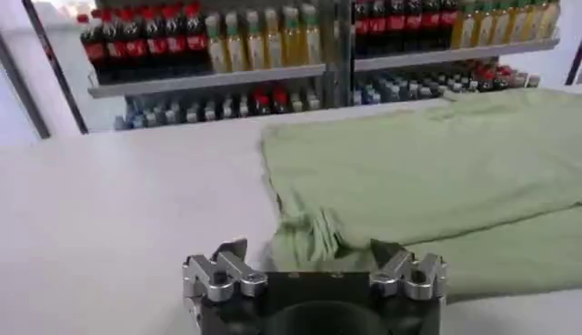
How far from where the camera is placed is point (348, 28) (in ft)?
3.31

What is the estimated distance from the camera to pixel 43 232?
0.28m

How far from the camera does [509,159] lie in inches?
13.59

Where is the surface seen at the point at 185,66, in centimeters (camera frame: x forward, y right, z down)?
(113.3, -40.5, -39.5)

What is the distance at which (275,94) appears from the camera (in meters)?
1.26

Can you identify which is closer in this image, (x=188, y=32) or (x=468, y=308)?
(x=468, y=308)

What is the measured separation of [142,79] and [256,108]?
44.0cm

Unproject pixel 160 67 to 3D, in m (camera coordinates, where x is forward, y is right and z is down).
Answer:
(1.122, -0.493, -0.389)

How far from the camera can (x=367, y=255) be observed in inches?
9.30

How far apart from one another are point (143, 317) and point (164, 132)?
34.3 centimetres

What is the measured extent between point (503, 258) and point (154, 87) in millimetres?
1177

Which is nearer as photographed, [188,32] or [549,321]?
[549,321]

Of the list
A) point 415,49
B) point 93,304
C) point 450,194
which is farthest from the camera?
point 415,49

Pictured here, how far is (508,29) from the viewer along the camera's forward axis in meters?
1.21

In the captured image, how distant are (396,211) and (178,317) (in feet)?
0.65

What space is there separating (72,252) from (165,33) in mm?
1020

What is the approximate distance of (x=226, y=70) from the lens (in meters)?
1.15

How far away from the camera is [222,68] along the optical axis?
1.14 meters

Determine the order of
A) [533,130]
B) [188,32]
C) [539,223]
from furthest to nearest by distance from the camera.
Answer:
[188,32]
[533,130]
[539,223]

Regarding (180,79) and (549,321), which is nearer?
(549,321)

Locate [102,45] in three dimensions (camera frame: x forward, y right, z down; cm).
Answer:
(105.3, -67.1, -44.7)

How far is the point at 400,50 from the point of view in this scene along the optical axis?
1.21 meters

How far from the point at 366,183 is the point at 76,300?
271mm
